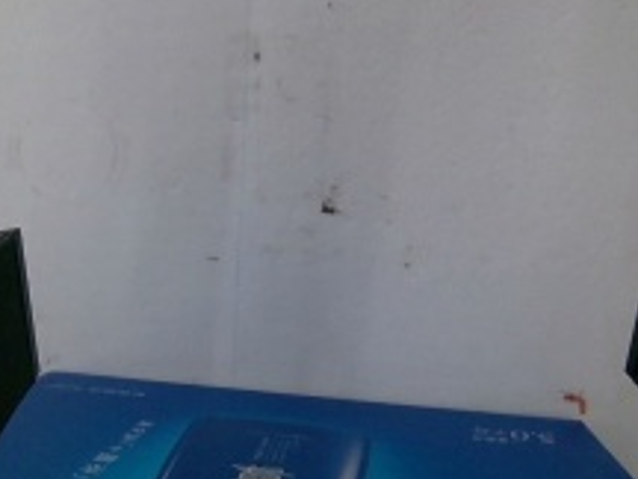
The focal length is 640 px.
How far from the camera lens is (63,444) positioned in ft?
0.69

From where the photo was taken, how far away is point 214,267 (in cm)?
29.4

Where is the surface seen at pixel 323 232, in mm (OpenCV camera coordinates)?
(1, -3, 289)

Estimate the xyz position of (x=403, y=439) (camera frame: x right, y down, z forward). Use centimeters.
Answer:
(3.1, 7.5, 24.5)

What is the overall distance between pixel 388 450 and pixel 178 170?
6.03 inches

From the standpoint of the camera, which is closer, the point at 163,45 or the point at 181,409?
the point at 181,409

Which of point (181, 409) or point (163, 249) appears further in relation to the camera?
point (163, 249)

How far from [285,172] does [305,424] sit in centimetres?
10.9

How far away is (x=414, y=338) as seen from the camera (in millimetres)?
288

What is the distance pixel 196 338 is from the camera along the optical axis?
29.6 centimetres

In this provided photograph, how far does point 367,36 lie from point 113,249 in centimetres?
15.1

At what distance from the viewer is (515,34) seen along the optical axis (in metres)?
0.28

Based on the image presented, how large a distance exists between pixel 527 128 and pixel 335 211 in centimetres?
8.9

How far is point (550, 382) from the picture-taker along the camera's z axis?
28.4cm

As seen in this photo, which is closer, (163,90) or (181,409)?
(181,409)

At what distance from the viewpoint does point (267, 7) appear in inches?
11.28

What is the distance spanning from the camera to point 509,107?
0.919 feet

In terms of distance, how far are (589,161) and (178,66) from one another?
185mm

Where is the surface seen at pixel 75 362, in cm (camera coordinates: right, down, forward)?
(-11.8, 5.9, 30.1)

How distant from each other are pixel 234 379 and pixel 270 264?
56 millimetres

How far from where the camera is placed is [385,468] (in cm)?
21.5
